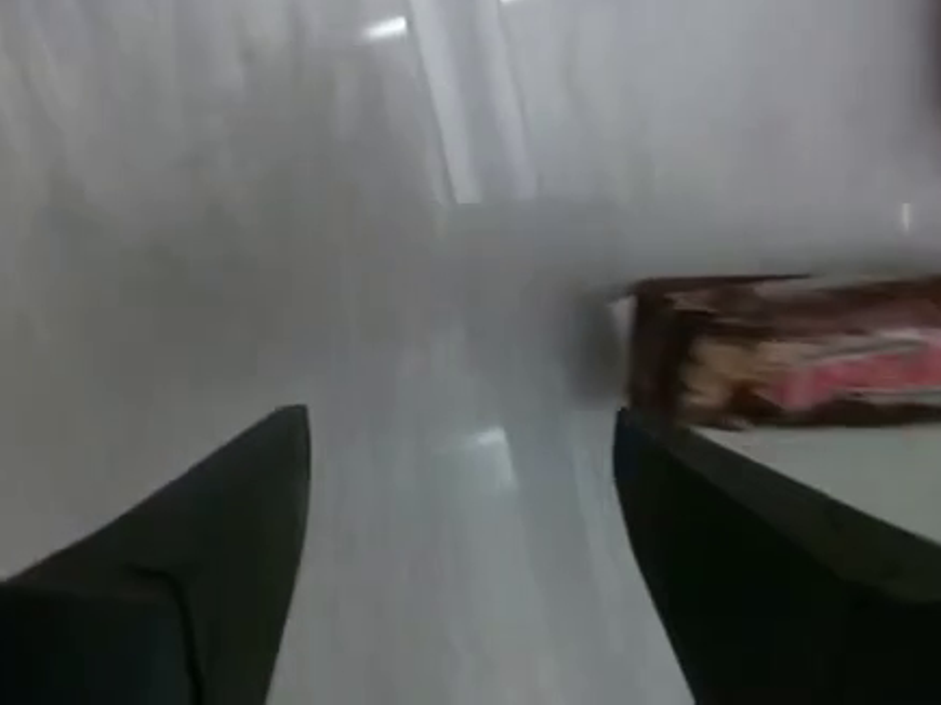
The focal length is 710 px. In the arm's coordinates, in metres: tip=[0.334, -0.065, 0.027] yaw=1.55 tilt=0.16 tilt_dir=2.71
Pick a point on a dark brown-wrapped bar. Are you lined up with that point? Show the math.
Dark brown-wrapped bar: pixel (777, 349)
Going straight down, the gripper lands at: (439, 374)
Gap right in the image ≈ 0.060 m
Gap up in the image ≈ 0.009 m
Image right, in the arm's axes = (cos(yaw), sin(yaw)) = (cos(1.55), sin(1.55)) = (0.021, 1.000)
Image up, in the arm's axes = (-sin(yaw), cos(yaw)) = (-1.000, 0.021)
Move = gap right × image right + gap up × image up = 0.060 × (0.021, 1.000) + 0.009 × (-1.000, 0.021) = (-0.008, 0.060) m
Target = tip + move = (0.334, -0.065) + (-0.008, 0.060) = (0.326, -0.005) m
Length of the move = √((-0.008)² + 0.060²) = 0.061 m
Lined up (within 0.02 m)? 0.061 ≥ 0.02, so no
